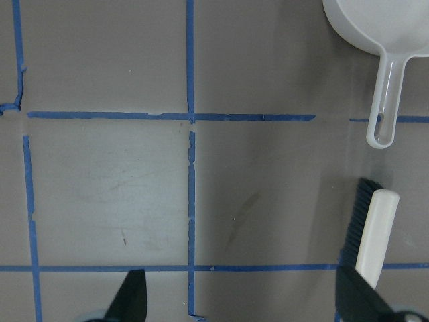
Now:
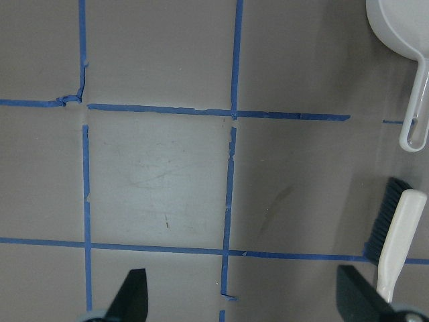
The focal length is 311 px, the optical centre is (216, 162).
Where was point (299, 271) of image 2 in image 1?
[272, 284]
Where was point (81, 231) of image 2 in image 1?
[27, 253]
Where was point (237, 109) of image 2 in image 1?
[195, 112]
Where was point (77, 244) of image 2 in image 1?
[23, 268]
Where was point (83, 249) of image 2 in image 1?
[30, 273]
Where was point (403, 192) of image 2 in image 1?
[374, 192]
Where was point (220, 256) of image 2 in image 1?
[186, 273]
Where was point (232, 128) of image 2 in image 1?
[191, 133]
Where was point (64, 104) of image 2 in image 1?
[0, 114]
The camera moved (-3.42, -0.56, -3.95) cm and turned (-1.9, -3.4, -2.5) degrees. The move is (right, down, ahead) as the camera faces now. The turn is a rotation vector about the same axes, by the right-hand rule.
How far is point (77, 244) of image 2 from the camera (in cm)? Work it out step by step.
In image 1: (23, 268)
Lens distortion: small
With the camera's turn undone = (23, 268) rotated by (1.9, 3.4, 2.5) degrees = (45, 246)
Parallax in x = 45 - 77 = -32 px
Pixels from centre = 45 - 216 = -171 px
Depth = (focal length × move right - pixels from centre × move ahead) / parallax = (311 × (-3.42) - (-171) × (-3.95)) / (-32) = (-1063.62 - 675.45) / (-32) = -1739.07 / (-32) = 54.3 cm
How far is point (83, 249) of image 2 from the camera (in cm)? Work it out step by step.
In image 1: (30, 273)
Lens distortion: small
With the camera's turn undone = (30, 273) rotated by (1.9, 3.4, 2.5) degrees = (52, 251)
Parallax in x = 52 - 83 = -31 px
Pixels from centre = 52 - 216 = -164 px
Depth = (focal length × move right - pixels from centre × move ahead) / parallax = (311 × (-3.42) - (-164) × (-3.95)) / (-31) = (-1063.62 - 647.8) / (-31) = -1711.42 / (-31) = 55.2 cm
